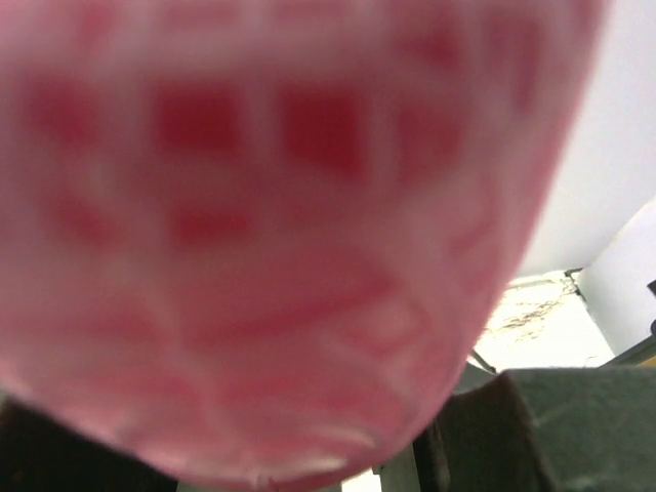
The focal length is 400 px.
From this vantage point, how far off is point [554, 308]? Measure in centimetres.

That's 51.1 cm.

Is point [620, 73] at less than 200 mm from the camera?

no

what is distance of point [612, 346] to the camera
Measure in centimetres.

Roughly 48.8 cm.

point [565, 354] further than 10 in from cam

yes

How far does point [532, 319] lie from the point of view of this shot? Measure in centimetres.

The camera is 50.2 cm from point [532, 319].

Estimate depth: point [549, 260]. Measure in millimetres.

Roughly 519 mm from the viewpoint.

